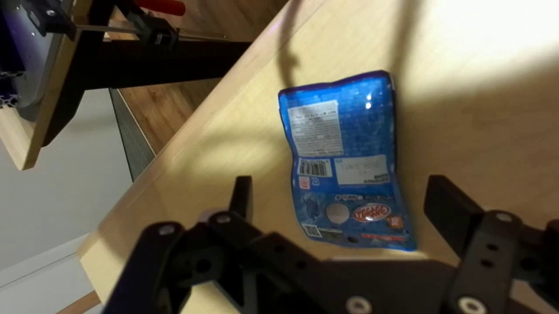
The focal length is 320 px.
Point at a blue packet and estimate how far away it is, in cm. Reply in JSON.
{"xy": [358, 139], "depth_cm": 20.1}
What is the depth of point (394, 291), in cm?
8.4
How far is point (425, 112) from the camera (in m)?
0.19
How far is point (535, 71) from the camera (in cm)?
15.8
